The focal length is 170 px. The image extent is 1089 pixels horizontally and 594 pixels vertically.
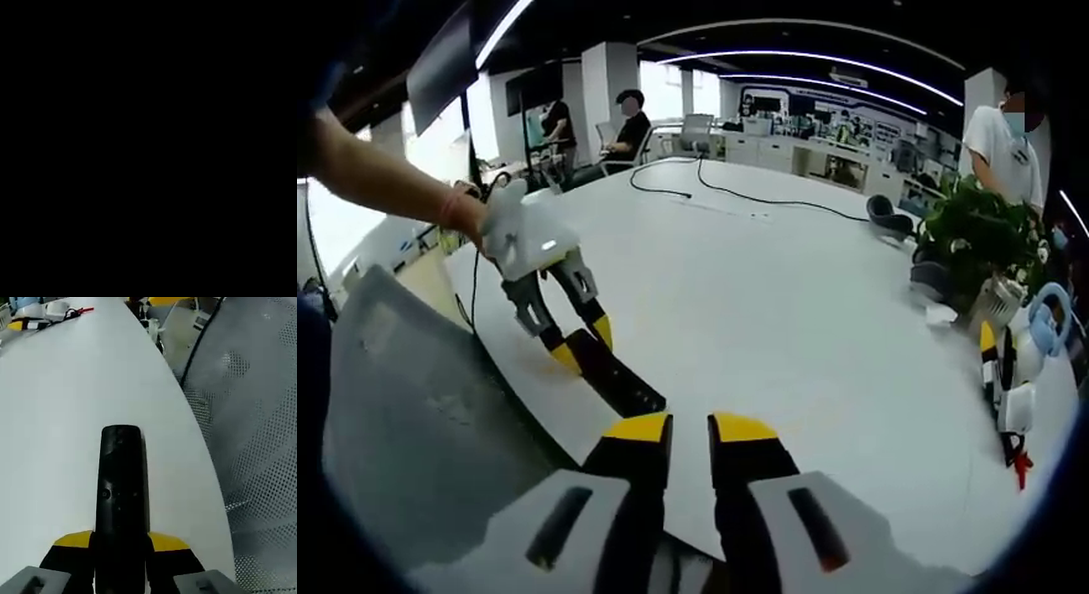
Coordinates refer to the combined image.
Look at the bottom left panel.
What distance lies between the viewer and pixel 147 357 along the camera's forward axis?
10.01 inches

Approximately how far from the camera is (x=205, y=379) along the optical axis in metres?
0.195

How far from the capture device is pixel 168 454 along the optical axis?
16.2cm

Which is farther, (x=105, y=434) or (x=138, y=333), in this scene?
(x=138, y=333)

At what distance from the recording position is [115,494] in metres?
0.113

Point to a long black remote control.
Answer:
[120, 499]

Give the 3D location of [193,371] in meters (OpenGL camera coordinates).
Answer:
(0.065, 0.102, -0.210)

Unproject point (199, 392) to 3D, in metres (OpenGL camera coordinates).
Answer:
(0.068, 0.068, -0.203)

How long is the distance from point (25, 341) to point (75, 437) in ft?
1.351

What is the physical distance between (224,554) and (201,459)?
0.317 feet

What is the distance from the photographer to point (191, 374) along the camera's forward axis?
21.4 centimetres

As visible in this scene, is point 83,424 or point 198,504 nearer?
point 198,504

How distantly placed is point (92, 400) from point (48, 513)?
5.39 inches

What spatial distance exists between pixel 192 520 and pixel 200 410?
13.1 centimetres

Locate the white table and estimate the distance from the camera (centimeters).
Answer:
(12, 476), 12.7 centimeters

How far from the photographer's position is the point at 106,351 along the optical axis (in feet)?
0.848

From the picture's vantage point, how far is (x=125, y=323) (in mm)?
355

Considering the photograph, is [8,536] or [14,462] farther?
[14,462]

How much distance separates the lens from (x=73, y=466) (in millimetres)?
143
